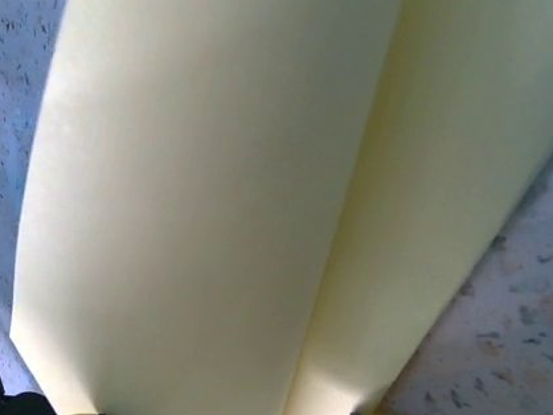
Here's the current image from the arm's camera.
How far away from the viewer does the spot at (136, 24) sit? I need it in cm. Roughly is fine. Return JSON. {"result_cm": 9}
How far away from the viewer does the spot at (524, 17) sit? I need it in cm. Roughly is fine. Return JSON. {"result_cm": 7}
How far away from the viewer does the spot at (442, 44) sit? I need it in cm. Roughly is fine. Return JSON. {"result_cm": 7}
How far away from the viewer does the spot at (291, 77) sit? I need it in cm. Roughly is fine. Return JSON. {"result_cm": 8}
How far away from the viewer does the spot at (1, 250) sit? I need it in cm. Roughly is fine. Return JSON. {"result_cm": 21}
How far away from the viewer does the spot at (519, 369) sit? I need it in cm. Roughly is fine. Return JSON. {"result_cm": 7}
